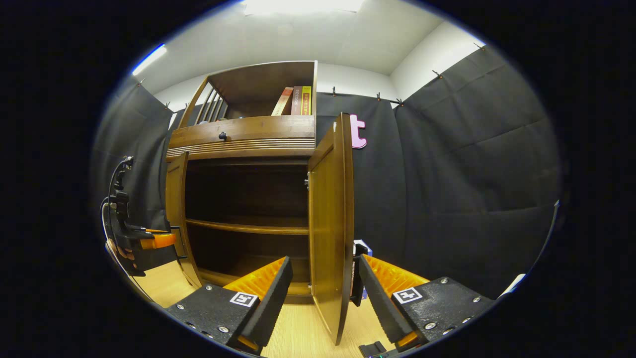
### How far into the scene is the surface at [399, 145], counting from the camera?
Roughly 101.9 cm.

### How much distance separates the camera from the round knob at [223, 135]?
Roughly 40.4 cm.

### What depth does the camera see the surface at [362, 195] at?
Roughly 94.2 cm.

